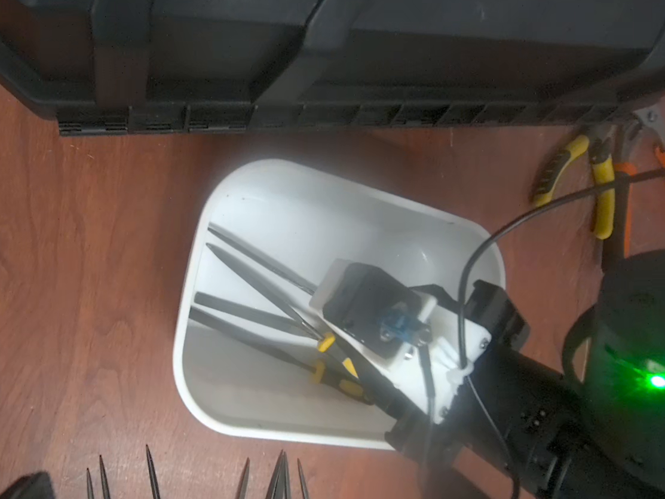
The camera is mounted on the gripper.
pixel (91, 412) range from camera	26 cm
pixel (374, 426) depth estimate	32 cm
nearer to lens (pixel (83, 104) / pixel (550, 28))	pixel (83, 104)
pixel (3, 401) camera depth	23 cm
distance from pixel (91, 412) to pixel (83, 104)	21 cm
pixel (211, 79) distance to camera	17 cm
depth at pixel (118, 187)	26 cm
